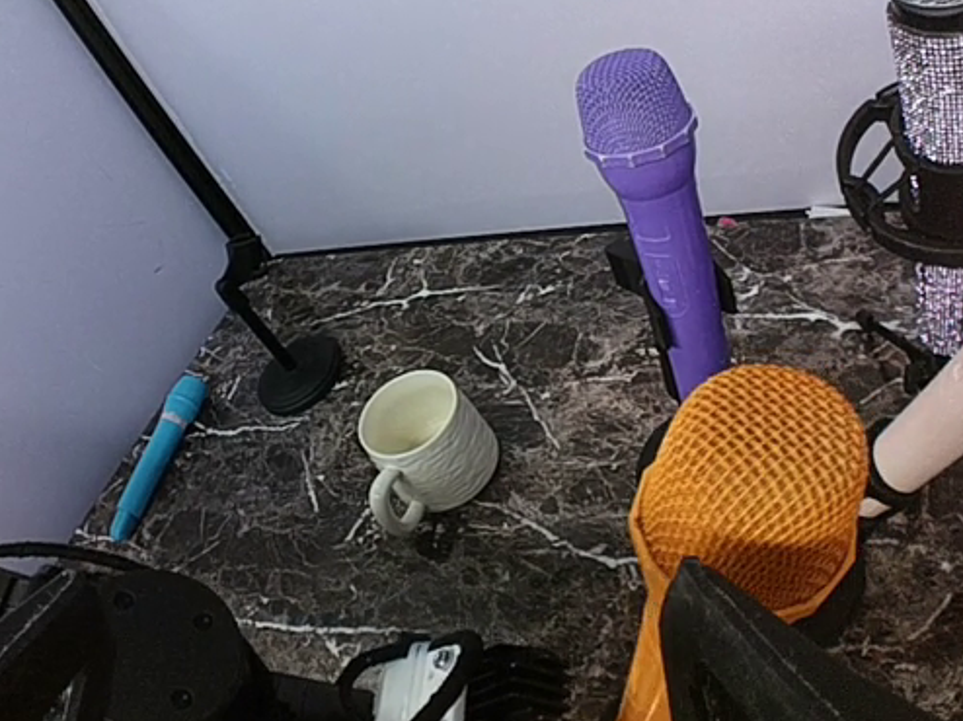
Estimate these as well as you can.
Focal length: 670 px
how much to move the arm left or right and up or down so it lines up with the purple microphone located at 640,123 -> Right 95 millimeters / up 38 millimeters
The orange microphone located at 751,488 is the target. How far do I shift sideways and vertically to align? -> Right 65 millimeters / up 8 millimeters
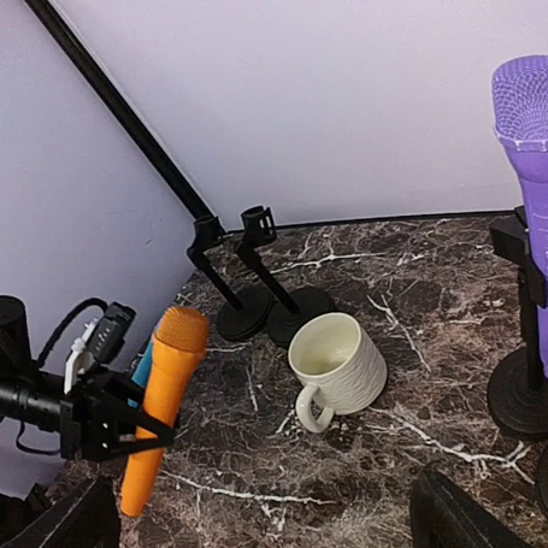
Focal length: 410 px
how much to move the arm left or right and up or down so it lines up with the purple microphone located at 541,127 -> Right 120 millimeters / up 90 millimeters
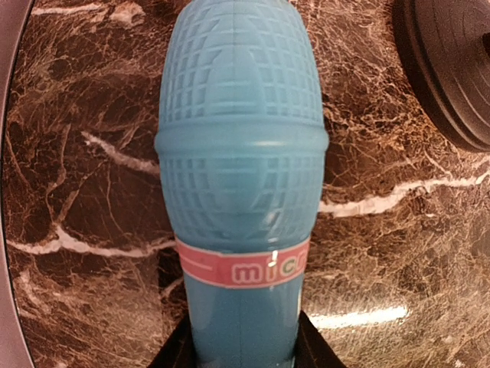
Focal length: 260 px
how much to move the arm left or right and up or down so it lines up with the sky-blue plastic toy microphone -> Left 2 millimeters / up 74 millimeters
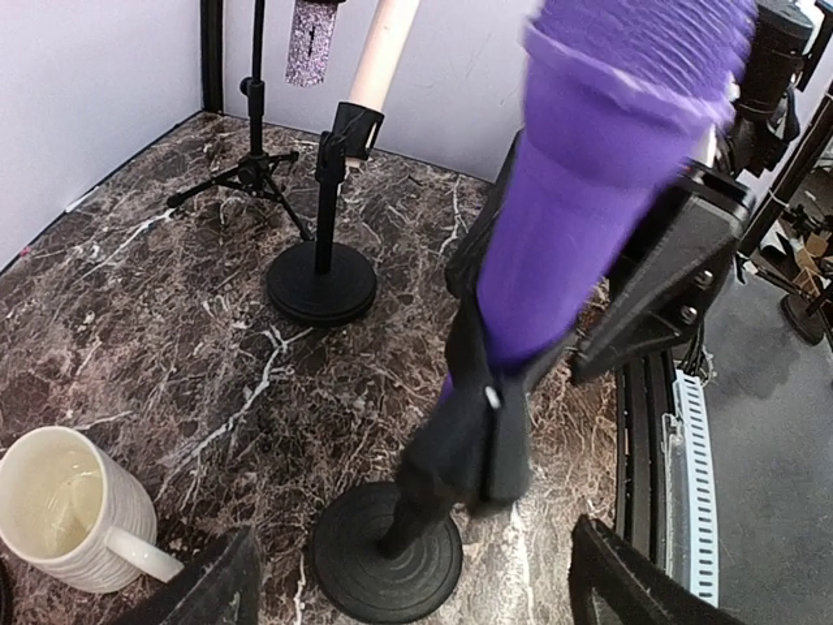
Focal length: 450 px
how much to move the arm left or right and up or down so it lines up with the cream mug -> Left 247 millimeters / down 148 millimeters
